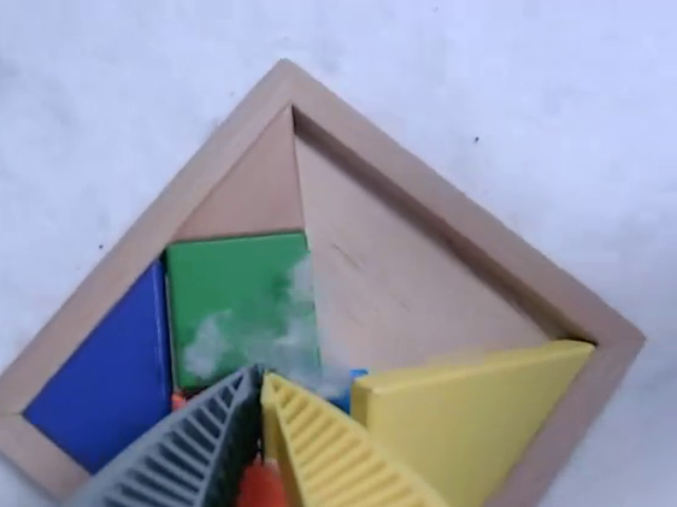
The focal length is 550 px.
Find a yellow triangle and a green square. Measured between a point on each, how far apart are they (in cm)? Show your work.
Yellow triangle: pixel (461, 422), depth ≈ 12.5 cm
Green square: pixel (241, 307), depth ≈ 13.1 cm
Difference in the image plane ≈ 5.7 cm
Depth difference = 13.1 - 12.5 = 0.6 cm
Straight-line distance = sqrt(difference in the image plane^2 + depth difference^2) = sqrt(5.7^2 + 0.6^2) = 5.7 cm
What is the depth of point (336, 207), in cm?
13.7
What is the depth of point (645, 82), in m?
0.14
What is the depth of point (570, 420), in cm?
12.9
